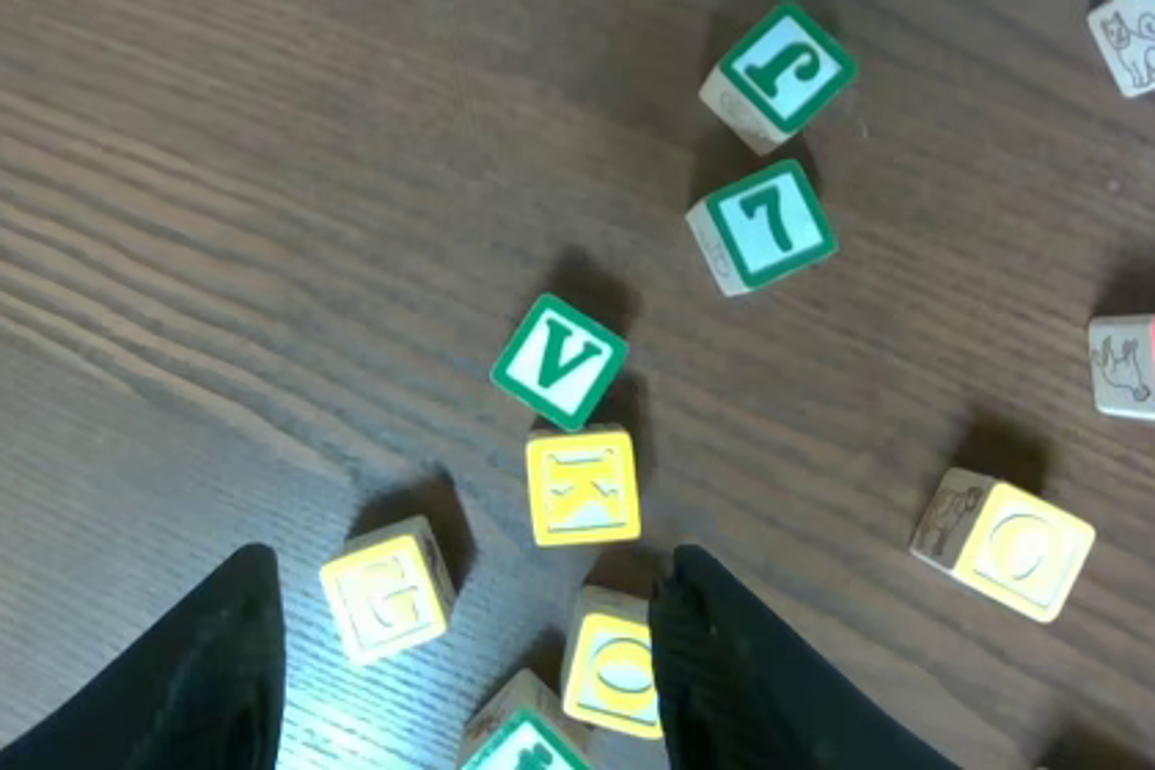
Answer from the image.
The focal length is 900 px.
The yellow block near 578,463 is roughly 0.03 m across.
